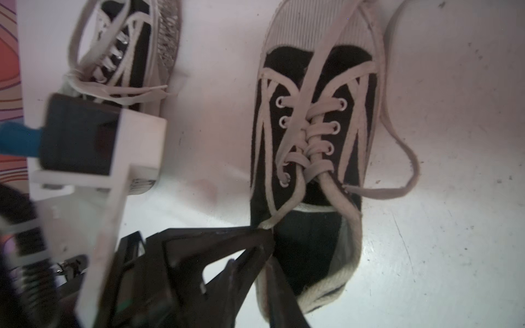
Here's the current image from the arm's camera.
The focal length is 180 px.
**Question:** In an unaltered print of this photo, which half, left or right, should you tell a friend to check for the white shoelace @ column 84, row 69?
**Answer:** Left.

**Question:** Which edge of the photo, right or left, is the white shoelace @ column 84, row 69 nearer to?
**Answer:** Left.

